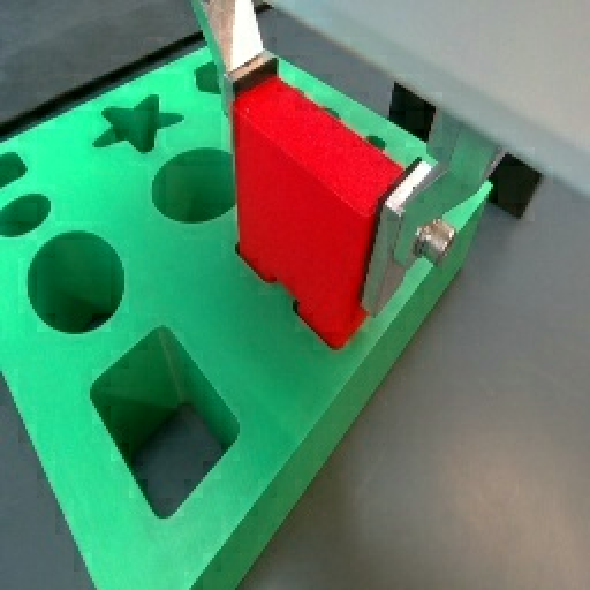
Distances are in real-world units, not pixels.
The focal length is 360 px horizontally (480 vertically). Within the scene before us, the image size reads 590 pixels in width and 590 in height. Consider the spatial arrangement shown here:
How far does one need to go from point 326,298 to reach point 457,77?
78 millimetres

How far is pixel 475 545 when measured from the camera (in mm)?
155

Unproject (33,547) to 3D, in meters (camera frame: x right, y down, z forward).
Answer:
(-0.109, 0.080, 0.154)

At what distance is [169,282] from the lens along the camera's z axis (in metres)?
0.159

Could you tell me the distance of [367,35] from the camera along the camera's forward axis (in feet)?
0.244

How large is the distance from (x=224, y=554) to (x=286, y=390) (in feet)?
0.150

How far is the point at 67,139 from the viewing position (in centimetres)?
21.0

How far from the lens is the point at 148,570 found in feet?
0.339

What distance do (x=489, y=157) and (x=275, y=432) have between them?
0.091 m

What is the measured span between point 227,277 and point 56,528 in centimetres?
11.2

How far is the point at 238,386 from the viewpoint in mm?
136

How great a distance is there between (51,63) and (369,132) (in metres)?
0.305

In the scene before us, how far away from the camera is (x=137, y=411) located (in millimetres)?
159

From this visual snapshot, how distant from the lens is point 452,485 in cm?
16.8

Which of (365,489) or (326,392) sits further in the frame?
(365,489)

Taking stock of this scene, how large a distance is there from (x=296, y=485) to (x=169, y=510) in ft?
0.197

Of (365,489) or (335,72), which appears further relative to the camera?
(335,72)

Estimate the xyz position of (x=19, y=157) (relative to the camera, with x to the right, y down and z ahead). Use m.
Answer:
(-0.151, -0.059, 0.201)

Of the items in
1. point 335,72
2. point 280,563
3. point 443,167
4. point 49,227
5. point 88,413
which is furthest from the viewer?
point 335,72

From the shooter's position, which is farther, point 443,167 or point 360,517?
point 360,517

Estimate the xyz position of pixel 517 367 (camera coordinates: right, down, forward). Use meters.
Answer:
(0.129, 0.029, 0.200)

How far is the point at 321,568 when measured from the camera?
150 mm

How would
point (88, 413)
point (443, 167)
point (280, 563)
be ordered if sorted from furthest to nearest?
1. point (280, 563)
2. point (88, 413)
3. point (443, 167)
